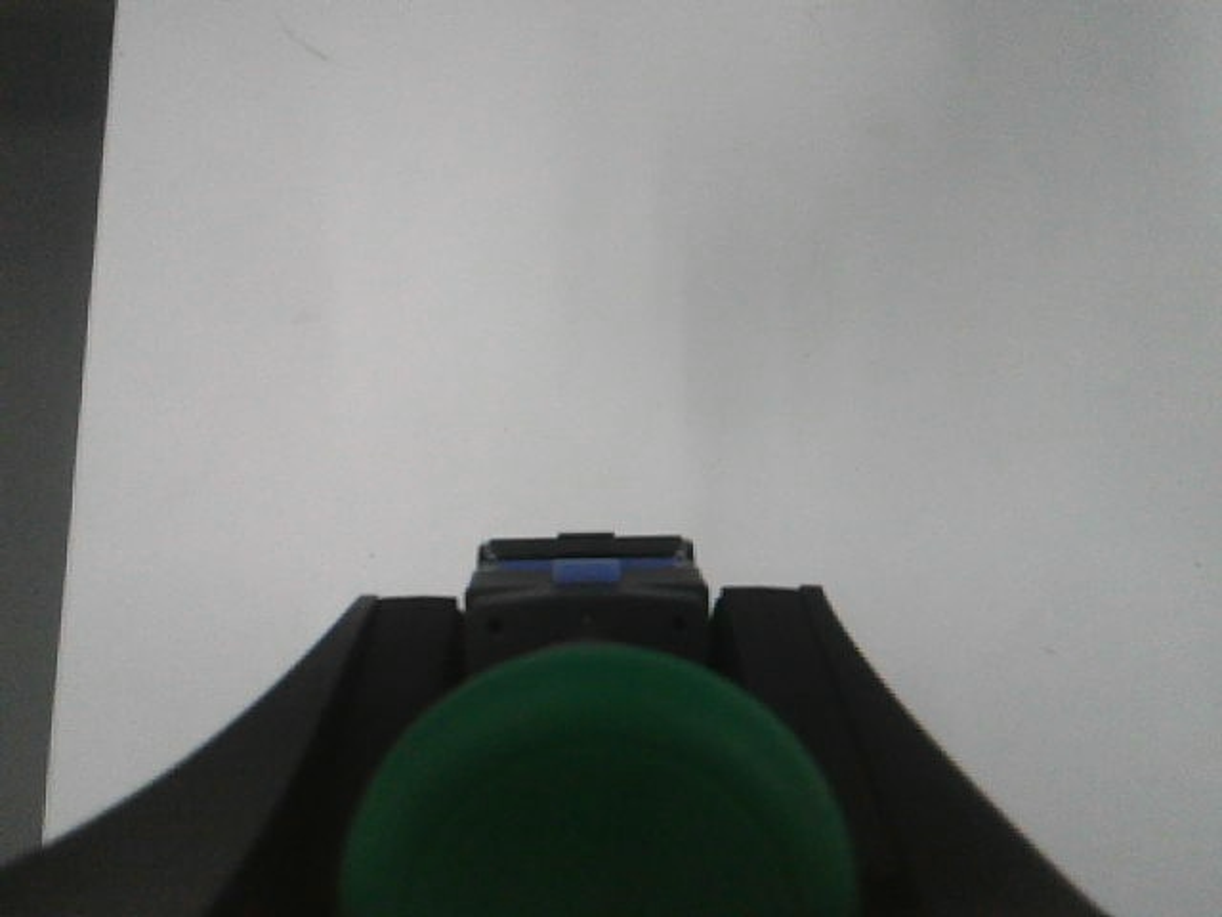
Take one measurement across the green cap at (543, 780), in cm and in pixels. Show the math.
True size ~ 3.4 cm
Edges: (373, 780), (823, 780)
Size in the image = 823 - 373 = 450 px
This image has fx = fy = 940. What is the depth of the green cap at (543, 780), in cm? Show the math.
Distance from the camera = focal length * true size / size in the image = 940 * 3.4 / 450 = 7.1 cm
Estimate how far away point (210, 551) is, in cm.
23.8
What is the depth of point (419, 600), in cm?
11.3
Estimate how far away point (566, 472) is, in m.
0.239
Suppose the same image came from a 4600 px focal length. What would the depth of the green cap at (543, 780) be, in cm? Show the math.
Distance from the camera = focal length * true size / size in the image = 4600 * 3.4 / 450 = 34.8 cm
